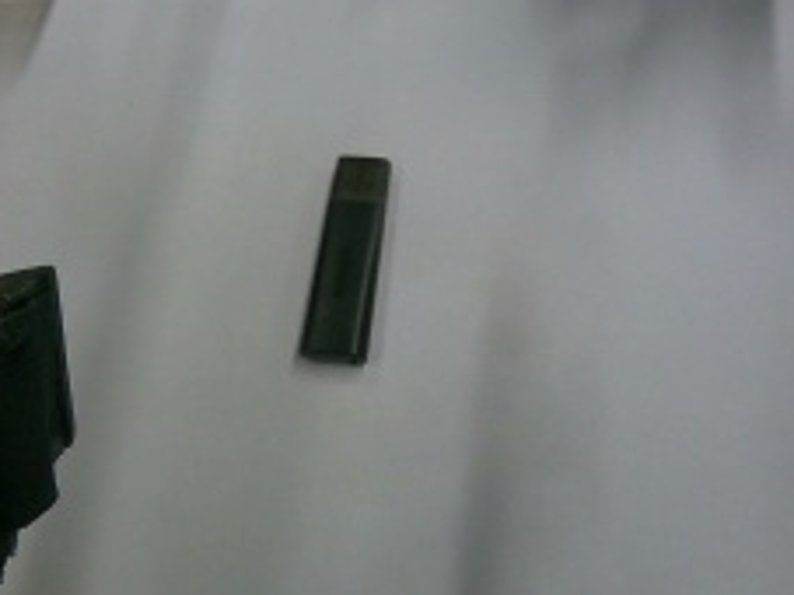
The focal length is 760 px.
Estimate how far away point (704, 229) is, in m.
0.21
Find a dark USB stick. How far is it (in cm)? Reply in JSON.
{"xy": [341, 295], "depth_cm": 20.6}
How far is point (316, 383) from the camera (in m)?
0.20
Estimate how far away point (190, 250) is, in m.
0.22
